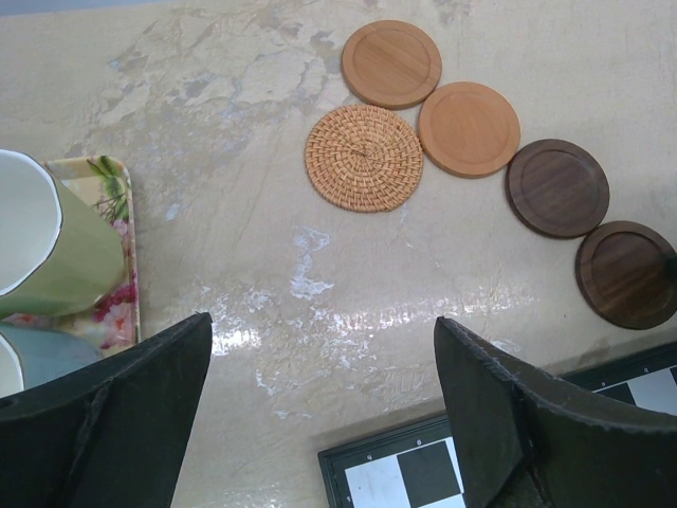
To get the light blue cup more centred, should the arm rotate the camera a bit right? no
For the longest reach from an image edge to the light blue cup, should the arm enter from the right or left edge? right
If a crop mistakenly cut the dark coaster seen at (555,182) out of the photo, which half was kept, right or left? left
